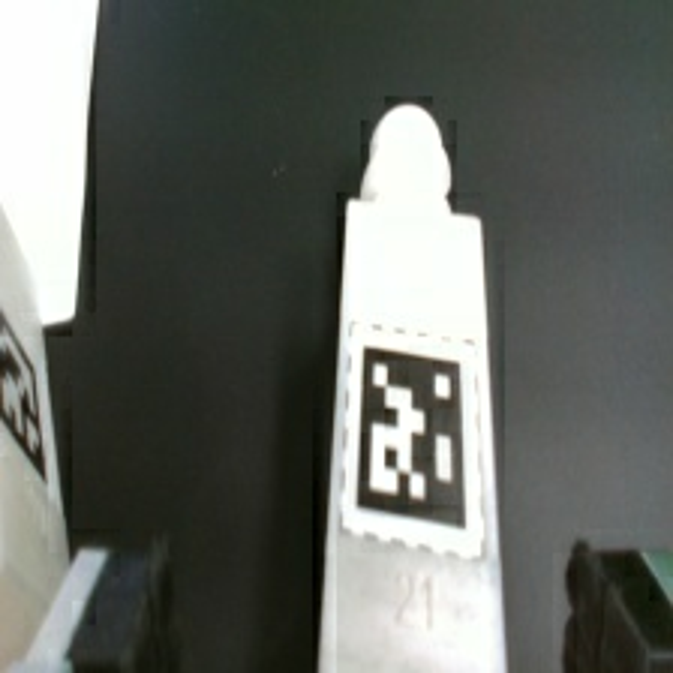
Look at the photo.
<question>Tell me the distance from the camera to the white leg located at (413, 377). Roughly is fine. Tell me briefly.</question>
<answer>About 91 mm.</answer>
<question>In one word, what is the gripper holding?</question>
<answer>Nothing</answer>
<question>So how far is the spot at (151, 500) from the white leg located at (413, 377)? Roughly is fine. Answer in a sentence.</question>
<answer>They're about 66 mm apart.</answer>
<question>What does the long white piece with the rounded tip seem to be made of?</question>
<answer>It seems to be made of plastic.</answer>
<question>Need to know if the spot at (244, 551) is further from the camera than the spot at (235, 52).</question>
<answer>No</answer>
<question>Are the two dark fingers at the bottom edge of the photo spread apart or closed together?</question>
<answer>The two fingers are spread apart.</answer>
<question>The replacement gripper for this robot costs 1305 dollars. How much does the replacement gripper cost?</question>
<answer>The replacement gripper costs 1305 dollars.</answer>
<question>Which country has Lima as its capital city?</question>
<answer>Lima is the capital city of Peru.</answer>
